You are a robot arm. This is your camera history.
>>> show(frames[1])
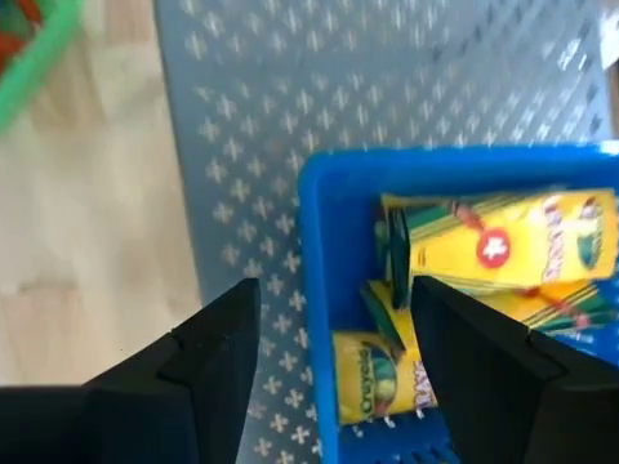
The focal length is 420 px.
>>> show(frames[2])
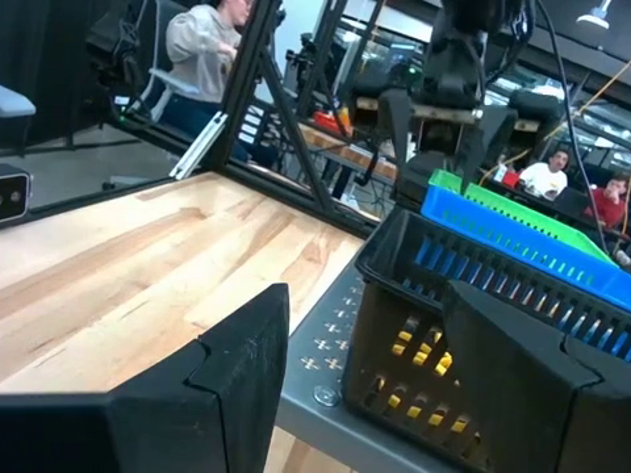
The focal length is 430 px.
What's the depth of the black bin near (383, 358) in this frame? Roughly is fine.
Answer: 6 inches.
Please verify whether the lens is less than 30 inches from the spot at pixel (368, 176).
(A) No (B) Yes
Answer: (A)
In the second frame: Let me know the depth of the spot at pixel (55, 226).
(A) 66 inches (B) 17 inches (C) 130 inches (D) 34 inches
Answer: (B)
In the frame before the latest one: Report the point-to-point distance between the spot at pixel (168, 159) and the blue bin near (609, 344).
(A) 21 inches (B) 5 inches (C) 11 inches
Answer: (C)
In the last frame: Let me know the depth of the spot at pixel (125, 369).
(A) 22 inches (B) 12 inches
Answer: (B)
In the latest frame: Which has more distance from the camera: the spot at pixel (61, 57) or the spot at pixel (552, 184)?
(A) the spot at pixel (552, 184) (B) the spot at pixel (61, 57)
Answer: (A)
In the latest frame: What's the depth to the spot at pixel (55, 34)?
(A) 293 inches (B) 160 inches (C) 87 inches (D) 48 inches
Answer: (C)
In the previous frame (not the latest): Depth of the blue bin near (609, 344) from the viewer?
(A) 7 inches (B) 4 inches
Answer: (A)
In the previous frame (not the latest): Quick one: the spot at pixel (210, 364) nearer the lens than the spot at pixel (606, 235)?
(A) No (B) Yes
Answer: (B)
